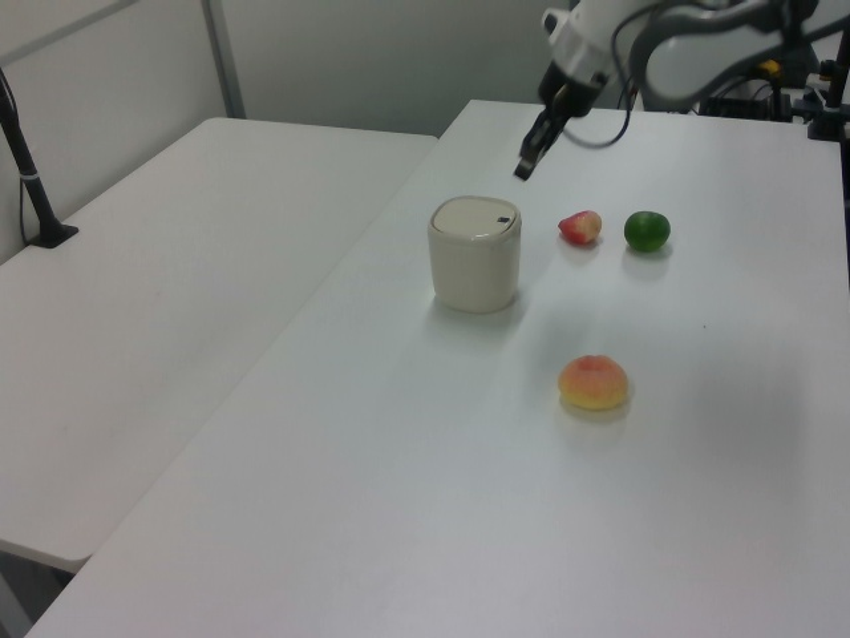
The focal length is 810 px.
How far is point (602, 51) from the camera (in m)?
0.955
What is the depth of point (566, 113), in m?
1.028
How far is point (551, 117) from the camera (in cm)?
103.6
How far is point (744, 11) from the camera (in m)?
0.817
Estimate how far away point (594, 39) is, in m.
0.948
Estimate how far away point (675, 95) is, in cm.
86.9
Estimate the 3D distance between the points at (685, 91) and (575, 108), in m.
0.183
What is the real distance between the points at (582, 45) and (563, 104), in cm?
8.2
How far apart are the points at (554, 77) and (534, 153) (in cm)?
9.9
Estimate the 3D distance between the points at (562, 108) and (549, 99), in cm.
2.1
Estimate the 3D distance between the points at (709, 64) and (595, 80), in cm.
16.9
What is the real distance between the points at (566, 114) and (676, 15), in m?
0.201
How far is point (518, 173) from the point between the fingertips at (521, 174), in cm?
1.8
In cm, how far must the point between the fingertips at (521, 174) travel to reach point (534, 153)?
9.2
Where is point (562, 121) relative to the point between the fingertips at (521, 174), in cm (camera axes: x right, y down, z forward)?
4.7, -5.9, -6.8
